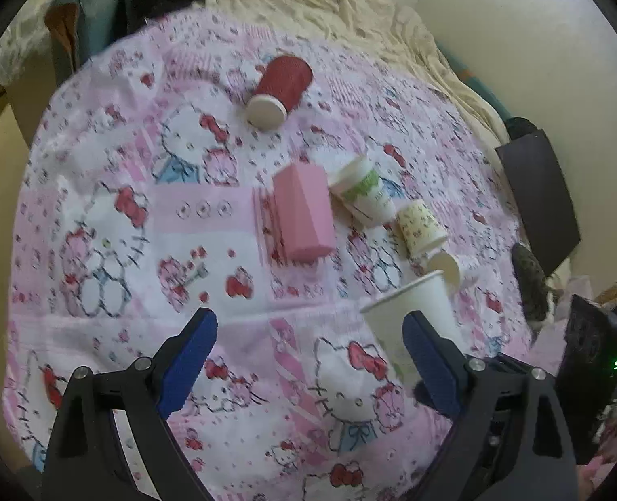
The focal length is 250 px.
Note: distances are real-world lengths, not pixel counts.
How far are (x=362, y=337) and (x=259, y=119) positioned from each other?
0.32 m

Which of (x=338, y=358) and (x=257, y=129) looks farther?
(x=257, y=129)

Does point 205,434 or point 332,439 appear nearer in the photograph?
point 205,434

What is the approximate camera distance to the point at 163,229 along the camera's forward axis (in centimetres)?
22.4

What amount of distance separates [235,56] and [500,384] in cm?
57.6

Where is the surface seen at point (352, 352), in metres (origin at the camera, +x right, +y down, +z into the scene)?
(0.050, 0.116, 0.264)

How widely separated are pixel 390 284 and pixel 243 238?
0.651 feet

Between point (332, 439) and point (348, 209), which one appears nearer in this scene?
point (332, 439)

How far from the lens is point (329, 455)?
0.19m

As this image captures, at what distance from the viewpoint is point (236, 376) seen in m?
0.21

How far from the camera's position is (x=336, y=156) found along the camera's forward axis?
369mm

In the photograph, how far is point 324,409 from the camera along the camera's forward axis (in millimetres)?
210

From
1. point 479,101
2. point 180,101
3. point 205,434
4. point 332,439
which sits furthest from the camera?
point 479,101

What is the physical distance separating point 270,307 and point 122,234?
170 mm

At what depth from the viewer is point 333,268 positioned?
0.30m

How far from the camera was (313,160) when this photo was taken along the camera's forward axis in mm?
350

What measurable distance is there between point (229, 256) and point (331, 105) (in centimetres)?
36.5

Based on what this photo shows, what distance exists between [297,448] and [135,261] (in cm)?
23.4

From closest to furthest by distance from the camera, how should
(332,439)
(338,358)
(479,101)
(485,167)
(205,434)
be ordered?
(205,434) → (332,439) → (338,358) → (485,167) → (479,101)

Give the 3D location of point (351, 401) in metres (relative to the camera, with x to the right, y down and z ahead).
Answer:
(0.045, 0.159, 0.225)

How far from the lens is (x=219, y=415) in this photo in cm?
17.6

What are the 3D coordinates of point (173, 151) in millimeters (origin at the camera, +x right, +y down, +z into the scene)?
(-164, -119, 252)

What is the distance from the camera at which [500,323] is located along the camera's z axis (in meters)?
0.37
